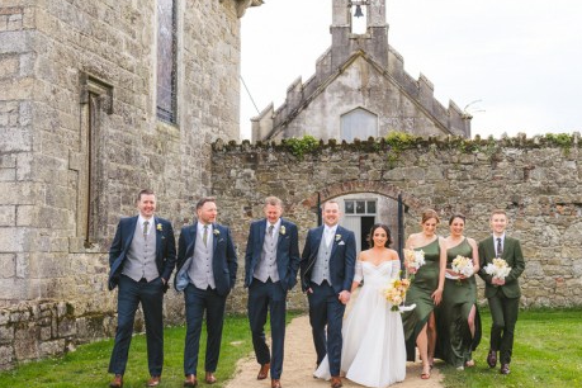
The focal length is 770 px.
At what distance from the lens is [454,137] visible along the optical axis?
14.3 m

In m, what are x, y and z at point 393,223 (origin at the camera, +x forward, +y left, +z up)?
(21.94, -2.95, -0.85)

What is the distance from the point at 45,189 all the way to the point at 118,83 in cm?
259

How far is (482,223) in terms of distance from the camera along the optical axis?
556 inches

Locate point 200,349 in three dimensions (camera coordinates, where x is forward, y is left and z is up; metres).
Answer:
(9.83, 1.15, -1.98)

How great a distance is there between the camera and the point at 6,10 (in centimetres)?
956

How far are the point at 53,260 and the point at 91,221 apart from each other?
1.26m

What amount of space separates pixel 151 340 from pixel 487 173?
27.6 ft

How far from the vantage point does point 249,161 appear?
1511 centimetres

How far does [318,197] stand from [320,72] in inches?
492

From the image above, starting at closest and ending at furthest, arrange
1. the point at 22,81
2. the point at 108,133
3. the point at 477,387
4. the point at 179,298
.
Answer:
the point at 477,387, the point at 22,81, the point at 108,133, the point at 179,298

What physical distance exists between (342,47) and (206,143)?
12.9m

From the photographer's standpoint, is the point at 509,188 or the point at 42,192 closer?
the point at 42,192

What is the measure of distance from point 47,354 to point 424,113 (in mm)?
17708

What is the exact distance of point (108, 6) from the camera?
1130cm

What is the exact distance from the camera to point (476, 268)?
328 inches

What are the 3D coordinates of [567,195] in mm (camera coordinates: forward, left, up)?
(13870, -5047, -34)

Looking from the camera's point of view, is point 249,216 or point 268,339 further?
point 249,216

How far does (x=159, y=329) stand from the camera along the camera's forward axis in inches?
303

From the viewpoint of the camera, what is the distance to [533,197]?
13984 millimetres

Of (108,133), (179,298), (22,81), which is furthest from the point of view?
(179,298)

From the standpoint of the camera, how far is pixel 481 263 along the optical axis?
330 inches
